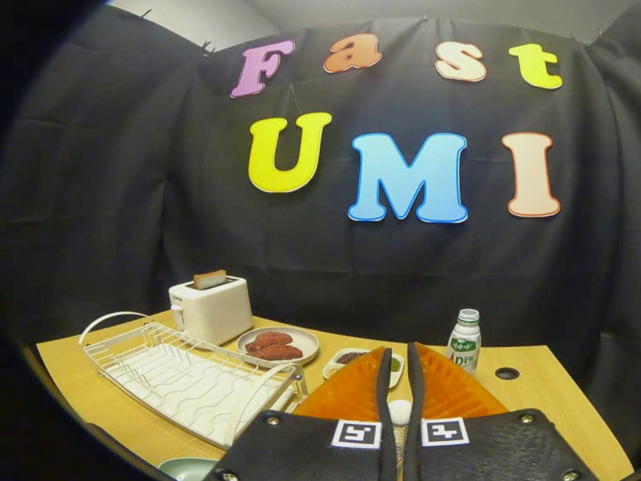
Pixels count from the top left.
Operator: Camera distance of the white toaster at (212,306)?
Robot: That's 62.2 centimeters.
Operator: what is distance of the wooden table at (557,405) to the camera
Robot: Maybe 26.4 centimeters.
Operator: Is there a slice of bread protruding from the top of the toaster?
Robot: Yes, there is.
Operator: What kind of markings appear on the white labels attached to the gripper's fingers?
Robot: The labels bear blocky, black-and-white square patterns resembling fiducial markers.
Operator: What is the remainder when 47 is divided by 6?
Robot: The remainder is 5.
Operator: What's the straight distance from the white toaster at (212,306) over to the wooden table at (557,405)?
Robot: About 75.2 centimeters, straight-line.
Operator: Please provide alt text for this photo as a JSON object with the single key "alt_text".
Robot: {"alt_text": "A robotic gripper faces a wooden table holding a dish rack, a toaster, a plate of food and a bottle, with colourful letters on a black curtain behind."}
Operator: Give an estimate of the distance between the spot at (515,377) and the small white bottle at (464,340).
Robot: approx 20.0 centimeters
